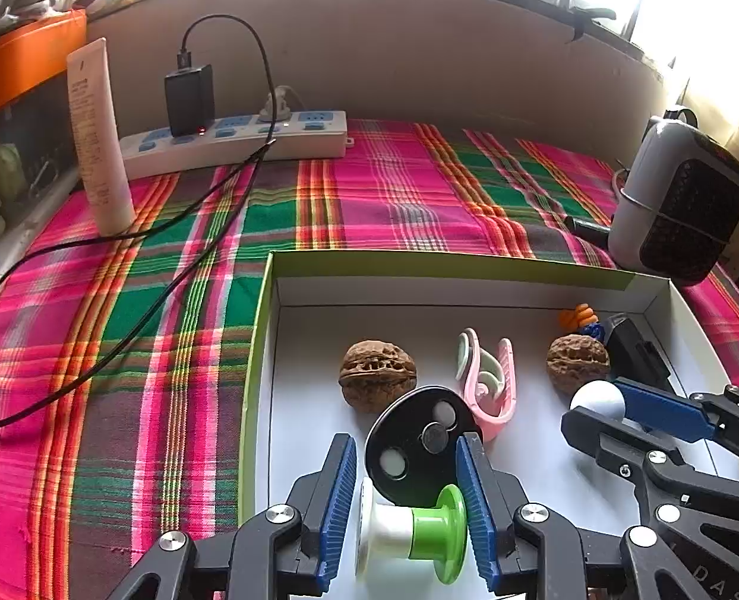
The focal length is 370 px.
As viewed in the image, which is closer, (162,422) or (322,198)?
(162,422)

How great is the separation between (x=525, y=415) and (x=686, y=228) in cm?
20.2

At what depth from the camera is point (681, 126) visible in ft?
0.53

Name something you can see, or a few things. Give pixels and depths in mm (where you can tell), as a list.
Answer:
- power strip [227, 137]: 290 mm
- plaid cloth [108, 462]: 117 mm
- white tube [100, 137]
- pink clip [489, 384]: 141 mm
- black disc [420, 452]: 111 mm
- white-and-green spool [411, 532]: 88 mm

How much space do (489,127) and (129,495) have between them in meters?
0.56

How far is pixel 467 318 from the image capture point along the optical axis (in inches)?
7.22

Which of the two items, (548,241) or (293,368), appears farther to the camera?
(548,241)

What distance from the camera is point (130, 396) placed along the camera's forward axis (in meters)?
0.14

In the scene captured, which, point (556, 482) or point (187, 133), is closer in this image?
point (556, 482)

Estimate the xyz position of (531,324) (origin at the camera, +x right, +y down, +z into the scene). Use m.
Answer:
(0.088, 0.012, 0.184)

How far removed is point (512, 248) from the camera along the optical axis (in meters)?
0.24

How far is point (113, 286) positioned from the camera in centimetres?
18.8

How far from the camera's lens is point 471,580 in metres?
0.10

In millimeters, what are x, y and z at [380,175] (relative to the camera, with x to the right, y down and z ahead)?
(8, -105, 296)

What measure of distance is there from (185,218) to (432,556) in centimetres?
25.5

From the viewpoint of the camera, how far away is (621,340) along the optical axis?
159 millimetres

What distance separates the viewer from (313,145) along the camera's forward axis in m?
0.30

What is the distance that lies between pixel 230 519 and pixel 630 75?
73.3 cm
